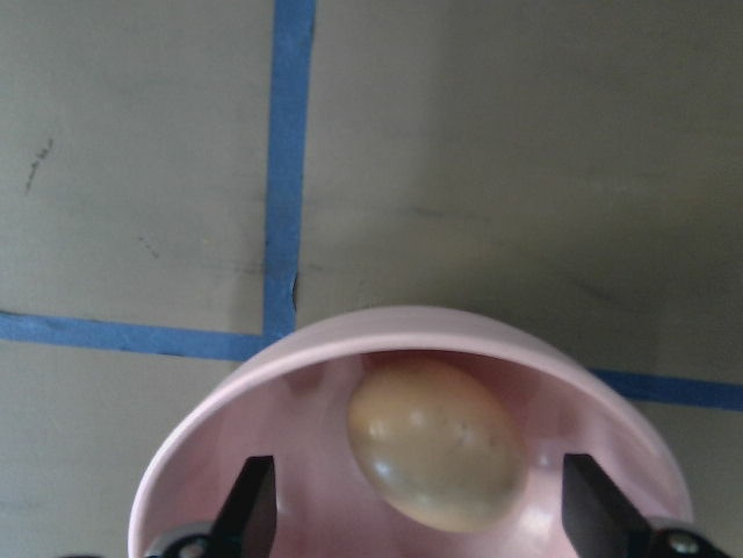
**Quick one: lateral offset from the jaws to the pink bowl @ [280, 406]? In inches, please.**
left: 1.6 in

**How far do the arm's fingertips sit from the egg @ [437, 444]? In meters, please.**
0.019 m

